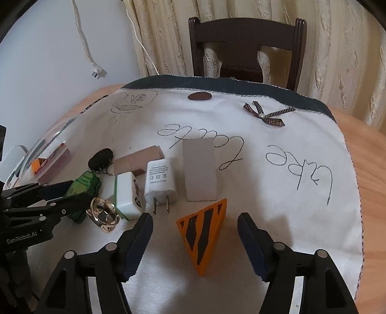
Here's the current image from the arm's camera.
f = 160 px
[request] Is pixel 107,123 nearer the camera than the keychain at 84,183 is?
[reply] No
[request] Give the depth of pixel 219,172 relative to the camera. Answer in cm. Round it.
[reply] Close to 16 centimeters.
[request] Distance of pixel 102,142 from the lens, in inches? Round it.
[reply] Maybe 10 inches.
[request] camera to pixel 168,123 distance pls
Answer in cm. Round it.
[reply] Looks like 25 centimeters.
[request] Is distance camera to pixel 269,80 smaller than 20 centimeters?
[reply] No
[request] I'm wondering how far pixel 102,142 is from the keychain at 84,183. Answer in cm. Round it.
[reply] That's roughly 11 centimeters.
